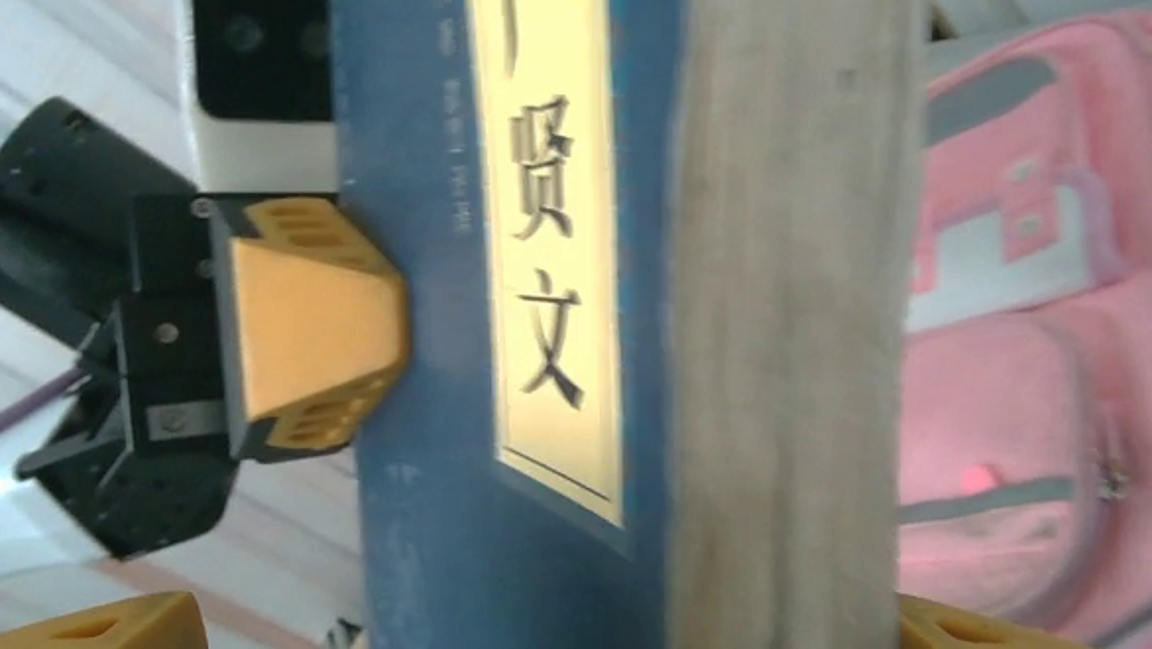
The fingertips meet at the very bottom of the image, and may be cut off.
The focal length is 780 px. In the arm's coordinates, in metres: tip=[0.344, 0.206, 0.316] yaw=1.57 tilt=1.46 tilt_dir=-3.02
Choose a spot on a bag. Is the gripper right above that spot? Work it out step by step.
Bag: pixel (1027, 353)
Spot straight below the gripper: (533, 634)
Gap right in the picture ≈ 0.068 m
Gap up in the picture ≈ 0.201 m
Picture right, in the arm's axes = (cos(yaw), sin(yaw)) = (cos(1.57), sin(1.57)) = (0.001, 1.000)
Picture up, in the arm's axes = (-sin(yaw), cos(yaw)) = (-1.000, 0.001)
Move = gap right · picture right + gap up · picture up = 0.068 · (0.001, 1.000) + 0.201 · (-1.000, 0.001) = (-0.201, 0.068) m
Target = tip + move = (0.344, 0.206) + (-0.201, 0.068) = (0.143, 0.274) m
Length of the move = √((-0.201)² + 0.068²) = 0.212 m
Lined up (within 0.02 m)? 0.212 ≥ 0.02, so no
